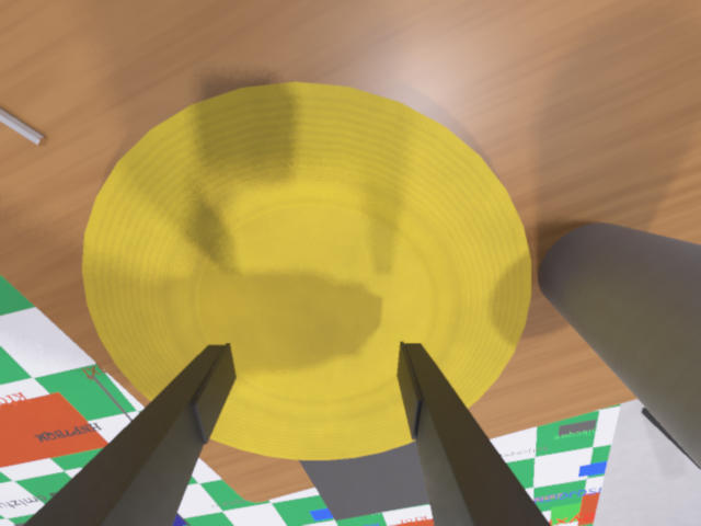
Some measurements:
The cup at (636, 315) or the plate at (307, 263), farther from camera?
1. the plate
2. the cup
1. the plate
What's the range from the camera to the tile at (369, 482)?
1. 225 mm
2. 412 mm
1. 225 mm
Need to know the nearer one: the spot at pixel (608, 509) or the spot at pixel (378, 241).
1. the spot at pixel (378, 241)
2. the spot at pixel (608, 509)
1. the spot at pixel (378, 241)
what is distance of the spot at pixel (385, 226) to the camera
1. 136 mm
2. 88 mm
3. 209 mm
1. 136 mm
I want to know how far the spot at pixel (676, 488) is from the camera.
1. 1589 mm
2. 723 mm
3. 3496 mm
1. 1589 mm
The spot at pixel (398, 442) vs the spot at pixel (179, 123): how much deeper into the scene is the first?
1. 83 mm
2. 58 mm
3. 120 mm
1. 83 mm
